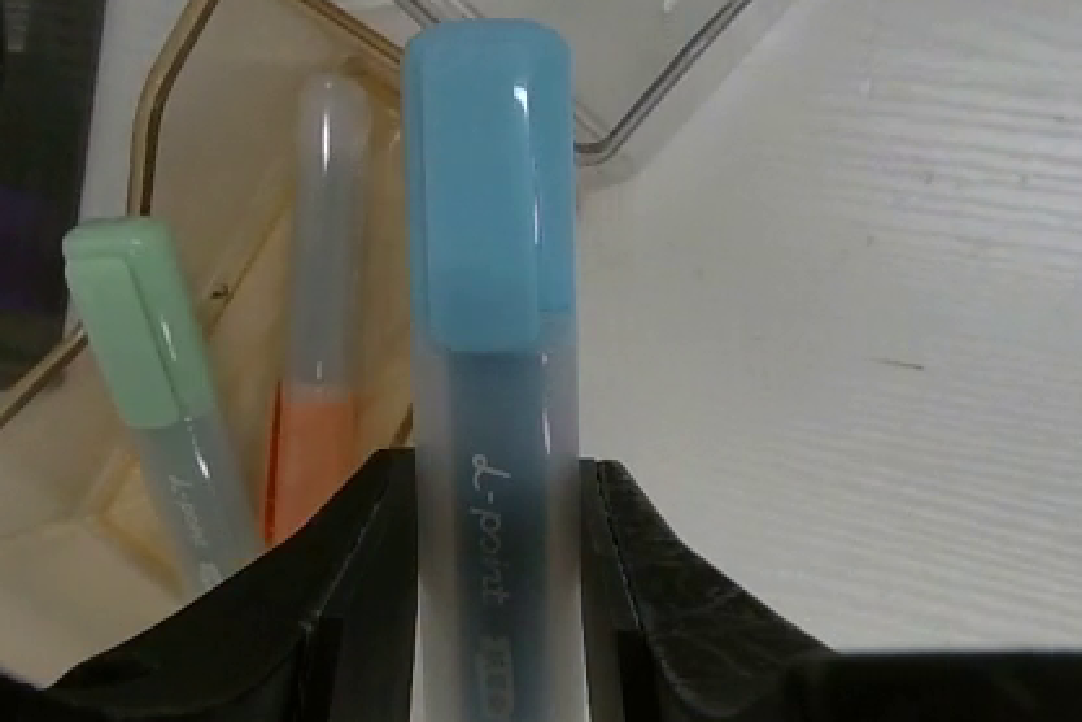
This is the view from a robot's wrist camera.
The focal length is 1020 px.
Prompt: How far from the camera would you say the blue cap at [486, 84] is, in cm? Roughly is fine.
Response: 13 cm

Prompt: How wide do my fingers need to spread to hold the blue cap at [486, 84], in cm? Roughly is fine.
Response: 2 cm

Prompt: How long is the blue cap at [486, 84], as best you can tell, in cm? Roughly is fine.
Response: 4 cm

